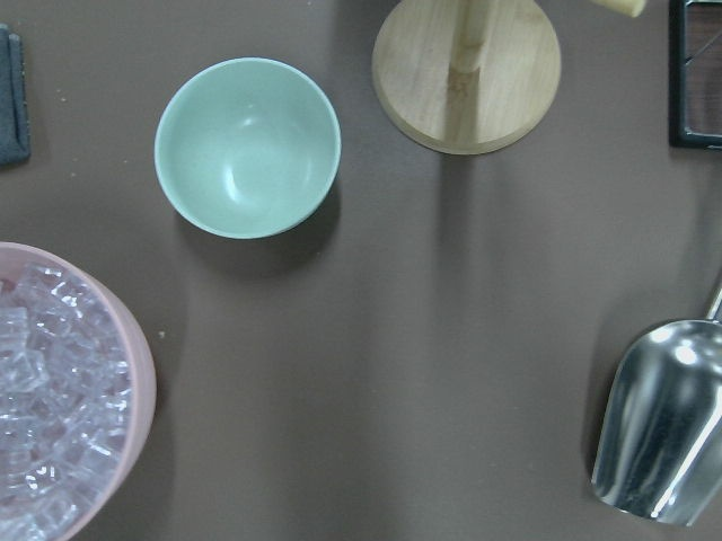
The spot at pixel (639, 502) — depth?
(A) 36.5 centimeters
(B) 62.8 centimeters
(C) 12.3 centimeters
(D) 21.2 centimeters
A
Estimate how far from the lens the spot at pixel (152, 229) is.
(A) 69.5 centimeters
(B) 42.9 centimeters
B
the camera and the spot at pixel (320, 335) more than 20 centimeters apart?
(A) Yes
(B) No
A
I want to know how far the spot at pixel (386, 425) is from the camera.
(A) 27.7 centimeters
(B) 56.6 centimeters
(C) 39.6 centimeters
C
